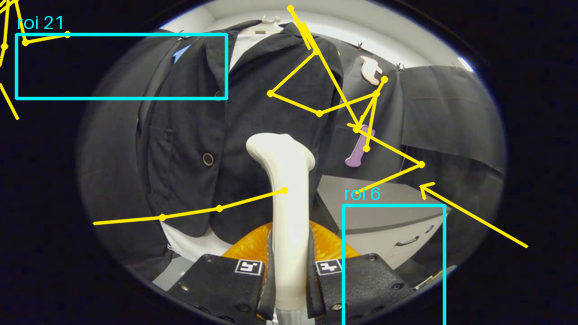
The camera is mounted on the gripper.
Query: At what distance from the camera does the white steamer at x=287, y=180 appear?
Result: roughly 120 mm
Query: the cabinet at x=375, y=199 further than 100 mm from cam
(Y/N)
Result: Y
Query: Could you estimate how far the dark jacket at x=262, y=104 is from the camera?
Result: roughly 220 mm
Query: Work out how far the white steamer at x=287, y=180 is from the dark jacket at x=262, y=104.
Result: roughly 170 mm
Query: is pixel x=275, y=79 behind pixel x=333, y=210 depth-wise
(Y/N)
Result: N
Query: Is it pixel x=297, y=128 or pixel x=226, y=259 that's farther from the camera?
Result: pixel x=297, y=128
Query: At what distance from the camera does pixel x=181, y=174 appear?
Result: roughly 203 mm
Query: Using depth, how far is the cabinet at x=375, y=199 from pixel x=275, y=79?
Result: roughly 396 mm
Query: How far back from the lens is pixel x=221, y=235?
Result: roughly 229 mm
